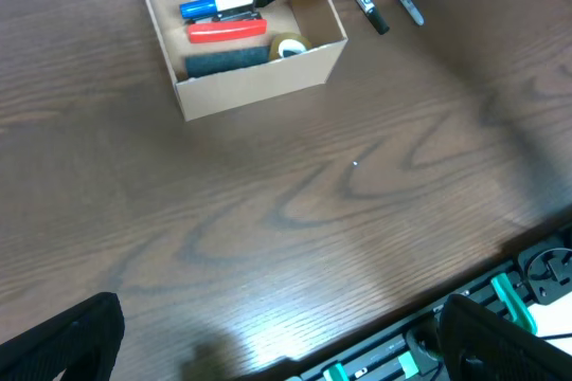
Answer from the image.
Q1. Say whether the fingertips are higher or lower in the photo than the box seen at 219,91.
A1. In the photo, the fingertips appear lower than the box seen at 219,91.

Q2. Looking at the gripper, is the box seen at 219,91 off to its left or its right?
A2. Hmm, left.

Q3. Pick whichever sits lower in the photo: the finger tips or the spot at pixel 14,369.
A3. The spot at pixel 14,369 is lower in the photo.

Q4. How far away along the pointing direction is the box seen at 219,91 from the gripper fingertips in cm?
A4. 31.6 centimeters more.

